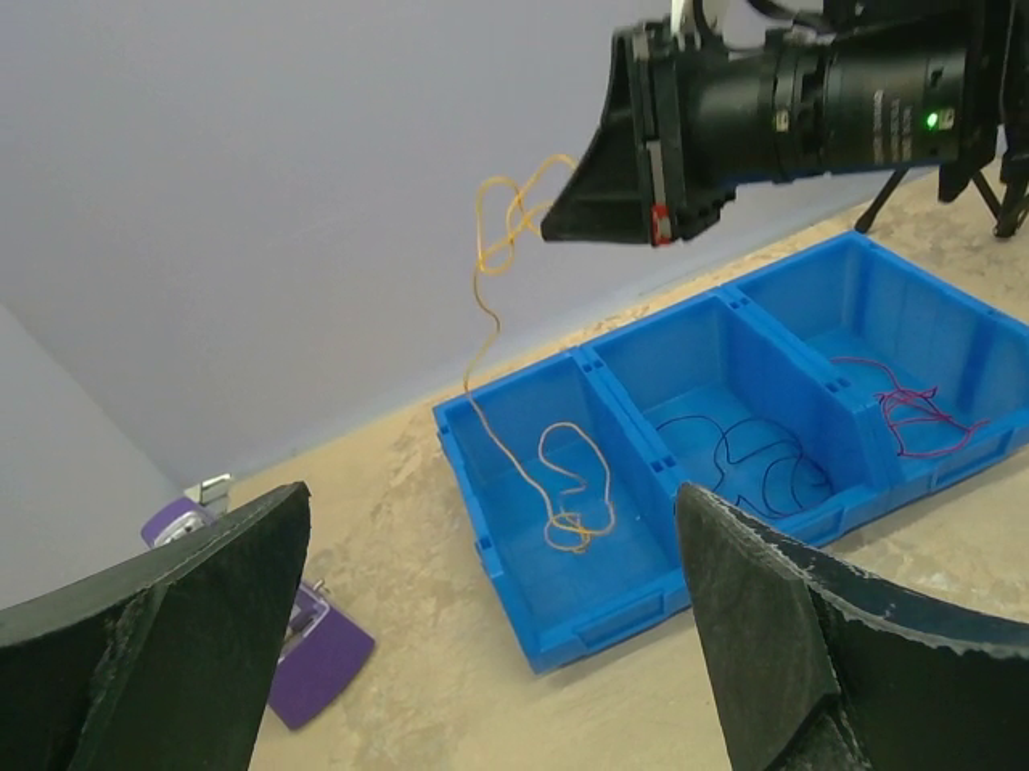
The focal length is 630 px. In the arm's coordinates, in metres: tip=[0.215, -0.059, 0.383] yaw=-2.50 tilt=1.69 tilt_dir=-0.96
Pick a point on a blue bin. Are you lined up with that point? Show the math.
Blue bin: at (634, 566)
Going straight down, the gripper lands: below the picture
Offset right in the picture: about 0.011 m
Offset up in the picture: about 0.212 m
Picture right, in the arm's axes = (cos(yaw), sin(yaw)) = (cos(-2.50), sin(-2.50)) = (-0.801, -0.598)
Picture up, in the arm's axes = (-sin(yaw), cos(yaw)) = (0.598, -0.801)
Move = offset right * picture right + offset up * picture up = 0.011 * (-0.801, -0.598) + 0.212 * (0.598, -0.801) = (0.118, -0.176) m
Target = tip + move = (0.215, -0.059) + (0.118, -0.176) = (0.333, -0.235) m
Length of the move = sqrt(0.118^2 + (-0.176)^2) = 0.212 m
Lined up (within 0.02 m)? 0.212 >= 0.02, so no
